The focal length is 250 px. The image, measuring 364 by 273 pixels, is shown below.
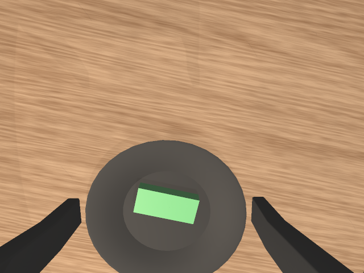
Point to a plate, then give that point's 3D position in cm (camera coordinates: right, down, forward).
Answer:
(162, 236), at (-2.5, 12.2, 30.7)

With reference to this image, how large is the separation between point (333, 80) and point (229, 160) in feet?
0.46

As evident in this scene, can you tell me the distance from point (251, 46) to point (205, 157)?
0.415 feet

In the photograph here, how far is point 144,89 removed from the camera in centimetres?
27.3

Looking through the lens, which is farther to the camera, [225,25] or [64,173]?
[64,173]

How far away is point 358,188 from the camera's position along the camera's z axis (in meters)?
0.30

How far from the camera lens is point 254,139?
0.29 metres

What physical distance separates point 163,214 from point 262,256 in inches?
5.67

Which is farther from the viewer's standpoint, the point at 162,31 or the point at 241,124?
the point at 241,124

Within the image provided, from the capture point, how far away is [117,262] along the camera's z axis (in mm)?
301

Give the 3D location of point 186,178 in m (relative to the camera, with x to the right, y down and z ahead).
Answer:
(0.005, 0.049, 0.292)

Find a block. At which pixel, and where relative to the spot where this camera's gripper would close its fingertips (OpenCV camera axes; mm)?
(166, 203), offset (-8, 33, 138)

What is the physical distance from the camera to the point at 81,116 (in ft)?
0.91

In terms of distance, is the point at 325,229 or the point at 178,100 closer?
the point at 178,100

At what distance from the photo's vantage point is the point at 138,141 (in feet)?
0.94

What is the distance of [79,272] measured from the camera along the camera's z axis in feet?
1.05

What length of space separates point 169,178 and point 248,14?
19.5cm

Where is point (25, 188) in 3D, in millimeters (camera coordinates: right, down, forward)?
(-182, 61, 294)

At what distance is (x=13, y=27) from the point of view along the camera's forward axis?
25.7 cm
